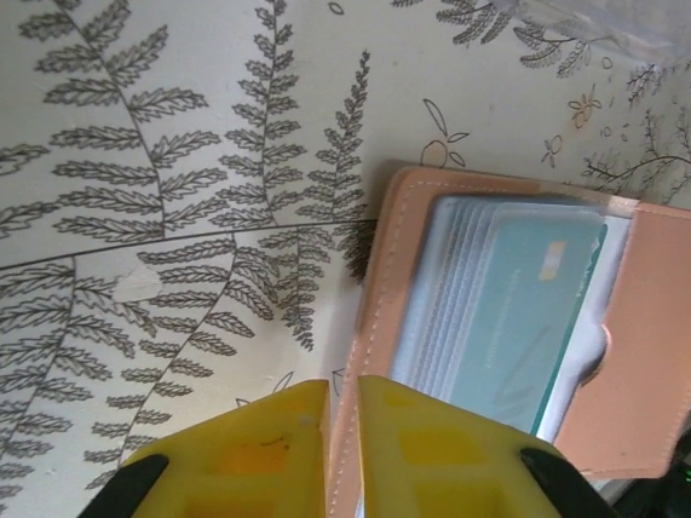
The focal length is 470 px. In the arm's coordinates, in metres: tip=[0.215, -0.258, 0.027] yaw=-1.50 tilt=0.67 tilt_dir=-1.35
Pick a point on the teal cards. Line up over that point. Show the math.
Teal cards: pixel (525, 301)
Spot straight below the gripper: (306, 368)
Gap right in the image ≈ 0.056 m
Gap up in the image ≈ 0.004 m
Image right, in the arm's axes = (cos(yaw), sin(yaw)) = (cos(-1.50), sin(-1.50)) = (0.071, -0.997)
Image up, in the arm's axes = (-sin(yaw), cos(yaw)) = (0.997, 0.071)
Move = gap right × image right + gap up × image up = 0.056 × (0.071, -0.997) + 0.004 × (0.997, 0.071) = (0.008, -0.056) m
Target = tip + move = (0.215, -0.258) + (0.008, -0.056) = (0.223, -0.314) m
Distance to move = √(0.008² + (-0.056)²) = 0.057 m
Lined up already (within 0.02 m)? 0.057 ≥ 0.02, so no
